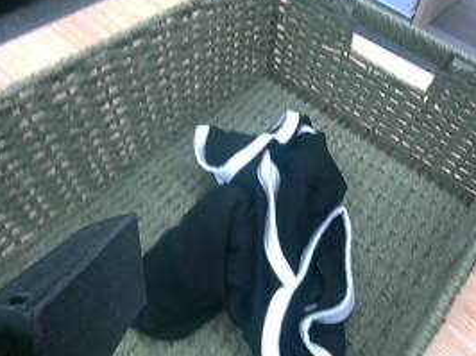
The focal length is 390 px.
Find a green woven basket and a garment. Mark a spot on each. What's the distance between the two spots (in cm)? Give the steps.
Green woven basket: pixel (67, 152), depth ≈ 27.3 cm
Garment: pixel (251, 260), depth ≈ 24.2 cm
Offset across the image ≈ 15.1 cm
Depth offset = 27.3 − 24.2 = 3.1 cm
Total distance = √(offset across the image² + depth offset²) = √(15.1² + 3.1²) = 15.4 cm
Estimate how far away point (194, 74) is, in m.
0.333
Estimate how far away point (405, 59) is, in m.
0.465
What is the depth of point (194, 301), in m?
0.238
